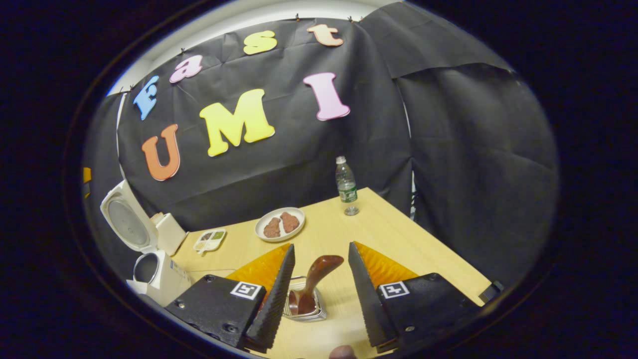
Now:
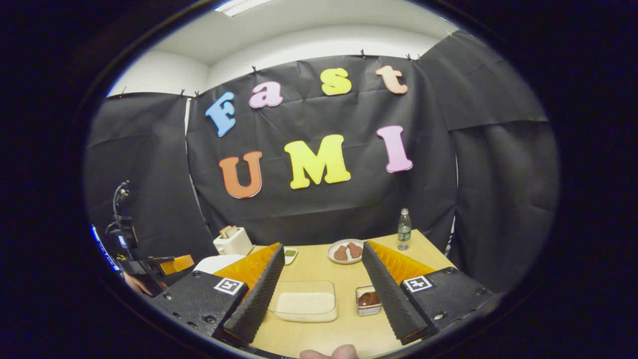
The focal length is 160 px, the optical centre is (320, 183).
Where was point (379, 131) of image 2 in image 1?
[306, 79]
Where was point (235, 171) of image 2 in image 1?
[155, 151]
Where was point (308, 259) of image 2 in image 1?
[236, 240]
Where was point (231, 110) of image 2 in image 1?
[154, 92]
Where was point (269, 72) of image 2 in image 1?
[195, 49]
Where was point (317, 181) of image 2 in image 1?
[236, 143]
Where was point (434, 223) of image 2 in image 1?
[390, 180]
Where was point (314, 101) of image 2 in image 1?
[233, 62]
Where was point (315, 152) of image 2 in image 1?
[231, 111]
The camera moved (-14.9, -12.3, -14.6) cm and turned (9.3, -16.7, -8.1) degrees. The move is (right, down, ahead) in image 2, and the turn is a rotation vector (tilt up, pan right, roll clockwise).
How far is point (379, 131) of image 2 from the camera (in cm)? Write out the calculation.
In image 1: (306, 79)
Lens distortion: too large to triangulate
Depth by eye: about 85.6 cm
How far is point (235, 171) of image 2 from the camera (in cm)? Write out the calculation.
In image 1: (155, 151)
Lens distortion: too large to triangulate
Depth by eye: about 92.5 cm
